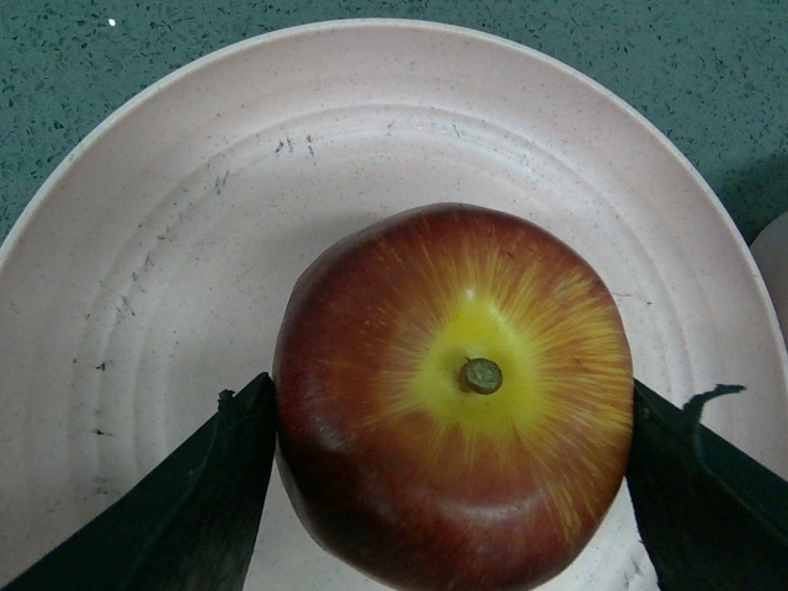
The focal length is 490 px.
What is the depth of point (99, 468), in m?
0.129
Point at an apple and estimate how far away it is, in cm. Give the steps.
Position in the image: (452, 360)
Edge pixels: (277, 397), (632, 397)
Size in pixels = 632 - 277 = 355 px
True size ≈ 6.3 cm
Depth = focal length × true size / size in pixels = 490 × 6.3 / 355 = 8.7 cm
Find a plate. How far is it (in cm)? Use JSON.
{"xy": [152, 261], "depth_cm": 14.0}
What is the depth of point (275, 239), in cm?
15.1
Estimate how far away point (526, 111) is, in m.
0.159
